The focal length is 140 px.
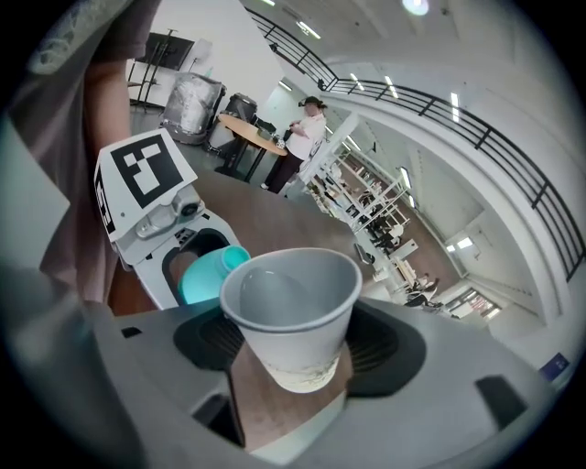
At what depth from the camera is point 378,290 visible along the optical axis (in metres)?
0.707

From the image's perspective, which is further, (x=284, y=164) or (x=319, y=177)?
(x=319, y=177)

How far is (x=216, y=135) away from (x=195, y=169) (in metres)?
2.229

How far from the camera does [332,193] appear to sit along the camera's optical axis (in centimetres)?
336.3

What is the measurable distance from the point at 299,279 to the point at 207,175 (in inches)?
21.79

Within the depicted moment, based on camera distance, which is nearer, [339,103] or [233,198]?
[233,198]

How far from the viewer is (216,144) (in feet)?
6.544

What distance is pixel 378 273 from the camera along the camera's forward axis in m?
0.755

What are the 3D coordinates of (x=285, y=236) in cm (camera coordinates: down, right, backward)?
(2.7, -3.8, -51.0)

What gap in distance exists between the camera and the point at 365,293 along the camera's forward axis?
0.601 meters

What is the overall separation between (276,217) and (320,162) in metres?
3.584

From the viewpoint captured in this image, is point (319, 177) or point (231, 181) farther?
point (319, 177)

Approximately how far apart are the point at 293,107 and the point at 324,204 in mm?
5039

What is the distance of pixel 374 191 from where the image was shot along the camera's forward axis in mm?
2352

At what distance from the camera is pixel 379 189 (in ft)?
7.709

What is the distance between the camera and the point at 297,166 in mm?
1926

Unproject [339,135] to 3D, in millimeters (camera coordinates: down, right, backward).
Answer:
(-2496, 1156, -3135)
